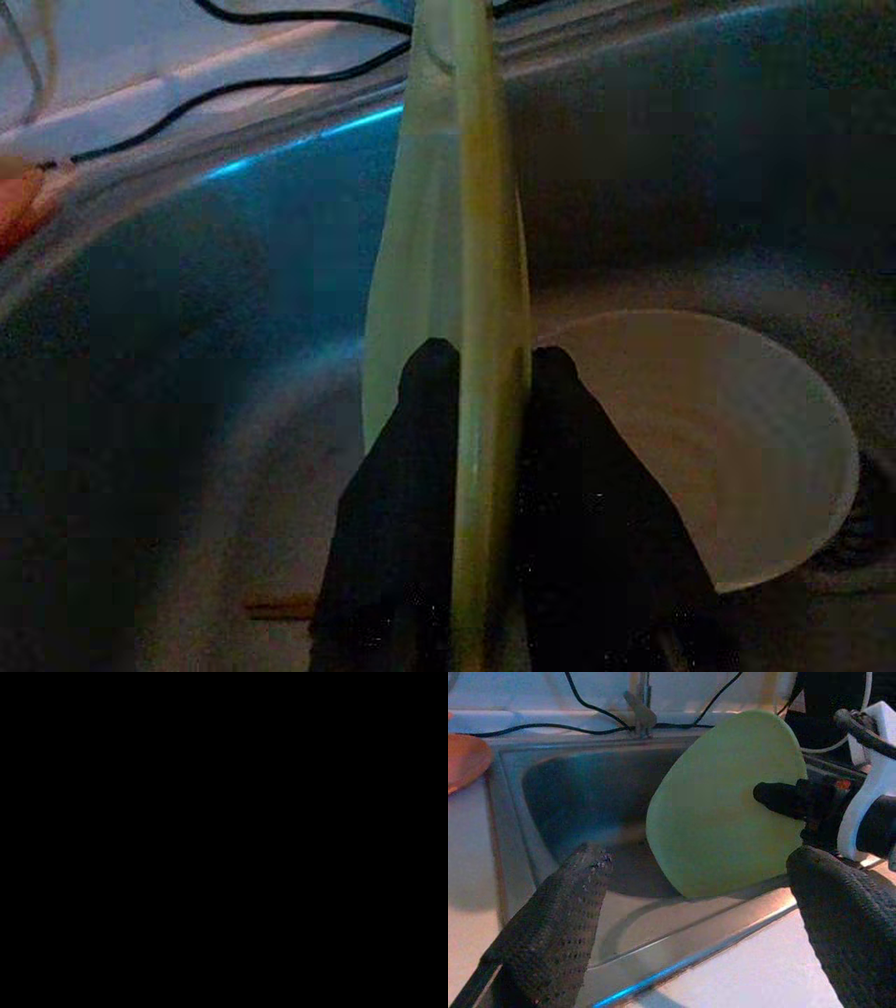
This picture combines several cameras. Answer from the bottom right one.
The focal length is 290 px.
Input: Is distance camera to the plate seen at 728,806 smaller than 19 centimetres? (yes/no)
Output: no
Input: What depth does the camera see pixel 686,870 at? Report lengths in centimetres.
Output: approx. 35.3 centimetres
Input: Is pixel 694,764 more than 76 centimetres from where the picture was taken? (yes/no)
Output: no
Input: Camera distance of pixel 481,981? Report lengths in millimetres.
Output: approx. 53 millimetres
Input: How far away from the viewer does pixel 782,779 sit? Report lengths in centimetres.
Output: approx. 27.4 centimetres
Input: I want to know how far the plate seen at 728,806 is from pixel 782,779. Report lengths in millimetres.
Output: approx. 62 millimetres
